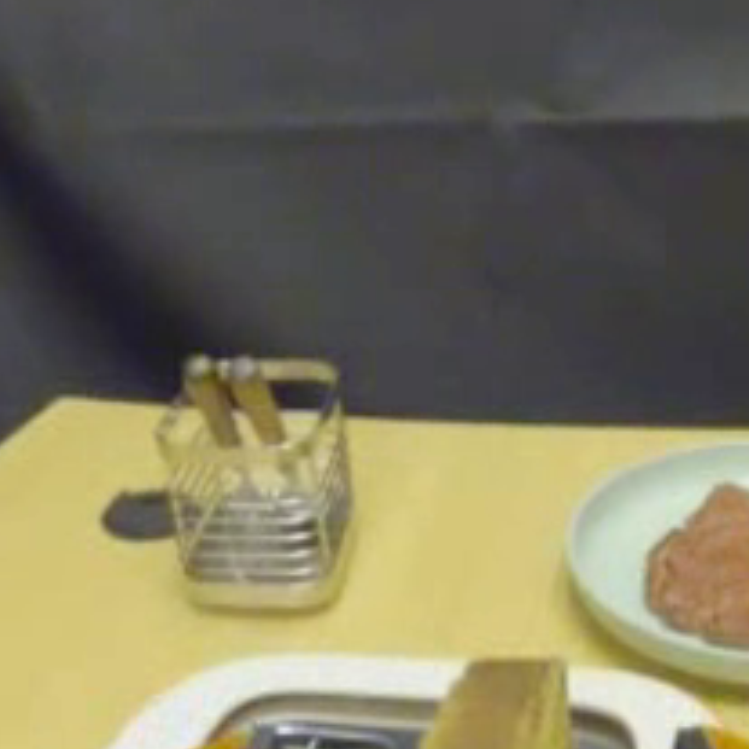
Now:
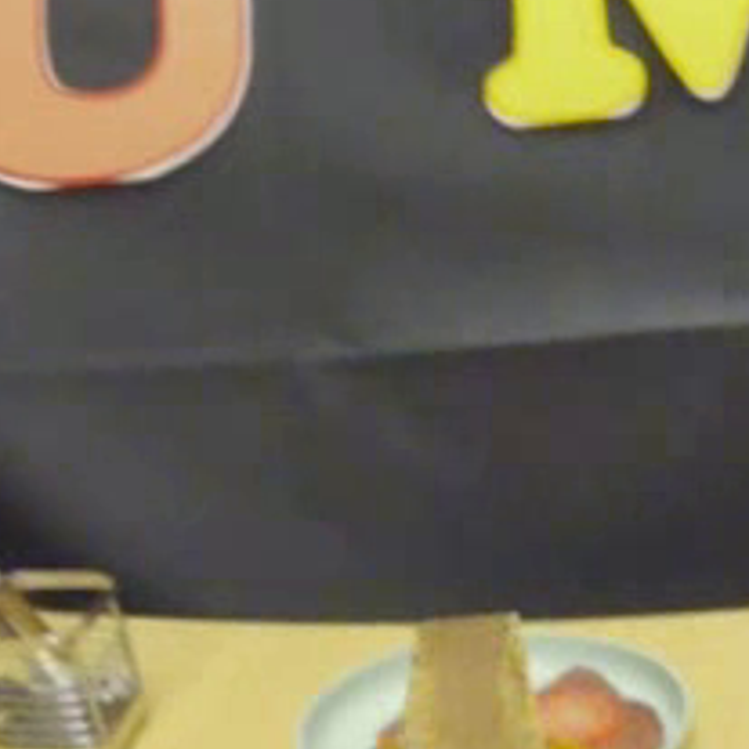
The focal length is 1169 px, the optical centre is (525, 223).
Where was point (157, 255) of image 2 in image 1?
[343, 0]
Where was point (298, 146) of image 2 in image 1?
out of view
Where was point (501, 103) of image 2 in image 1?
out of view
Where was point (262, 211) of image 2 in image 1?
out of view
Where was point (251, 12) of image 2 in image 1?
out of view
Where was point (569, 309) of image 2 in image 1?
out of view
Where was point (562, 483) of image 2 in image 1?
out of view
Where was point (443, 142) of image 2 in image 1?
out of view
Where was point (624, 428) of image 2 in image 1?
out of view
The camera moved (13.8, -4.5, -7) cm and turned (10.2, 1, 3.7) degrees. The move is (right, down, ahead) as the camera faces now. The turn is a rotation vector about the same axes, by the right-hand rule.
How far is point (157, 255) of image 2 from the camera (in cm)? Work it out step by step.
Match in image 1: (343, 0)
Lens distortion: too large to triangulate
Depth by eye ≈ 84.5 cm
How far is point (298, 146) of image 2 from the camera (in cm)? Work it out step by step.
Match in image 1: out of view, so can't triangulate
Depth by eye ≈ 84.0 cm
